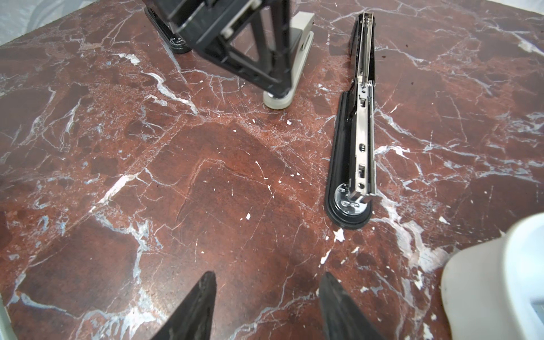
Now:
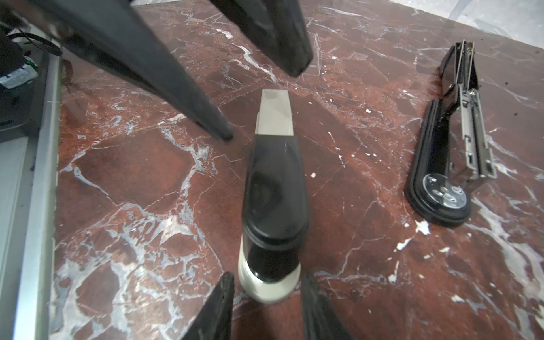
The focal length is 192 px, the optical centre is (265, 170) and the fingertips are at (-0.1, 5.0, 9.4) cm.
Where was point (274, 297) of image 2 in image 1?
out of view
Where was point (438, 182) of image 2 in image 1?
[346, 191]
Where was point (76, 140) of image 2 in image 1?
[10, 263]
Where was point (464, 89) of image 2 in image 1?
[363, 82]
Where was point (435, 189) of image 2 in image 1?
[343, 200]
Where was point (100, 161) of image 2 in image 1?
[44, 277]
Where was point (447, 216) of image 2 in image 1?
[354, 222]
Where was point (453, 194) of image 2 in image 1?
[356, 203]
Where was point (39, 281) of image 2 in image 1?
out of view
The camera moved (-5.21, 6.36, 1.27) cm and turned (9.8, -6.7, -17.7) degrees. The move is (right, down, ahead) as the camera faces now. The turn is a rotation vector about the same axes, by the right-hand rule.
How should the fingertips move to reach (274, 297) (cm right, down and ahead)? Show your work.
Match in image 1: out of view, so can't triangulate
Estimated depth ≈ 10.2 cm
Right of the camera ≈ 0.5 cm
Down from the camera ≈ 6.3 cm
Offset = (right, down, depth) - fingertips = (0.5, 6.3, 10.2) - (-0.1, 5.0, 9.4) = (0.6, 1.3, 0.8) cm
Between the fingers? maybe
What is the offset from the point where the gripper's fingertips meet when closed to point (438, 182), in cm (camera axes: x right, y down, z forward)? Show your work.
Match in image 1: (346, 191)
Lens distortion: small
With the camera's turn undone = (346, 191) rotated by (-9.8, 6.7, 17.7) degrees = (361, 257)
Disparity in x = 361 - 438 = -77 px
Pixels from centre = 361 - 265 = 96 px
Depth = (focal length × move right - pixels from centre × move ahead) / disparity = (192 × (-5.21) - 96 × 1.27) / (-77) = (-1000.32 - 121.92) / (-77) = -1122.24 / (-77) = 14.6 cm
Right of the camera = (x - centre x) × depth / focal length = (438 - 265) × 14.6 / 192 = 13.2 cm
Down from the camera = (y - centre y) × depth / focal length = (182 - 170) × 14.6 / 192 = 0.9 cm
Offset = (right, down, depth) - fingertips = (13.2, 0.9, 14.6) - (-0.1, 5.0, 9.4) = (13.3, -4.1, 5.2) cm
Between the fingers? no
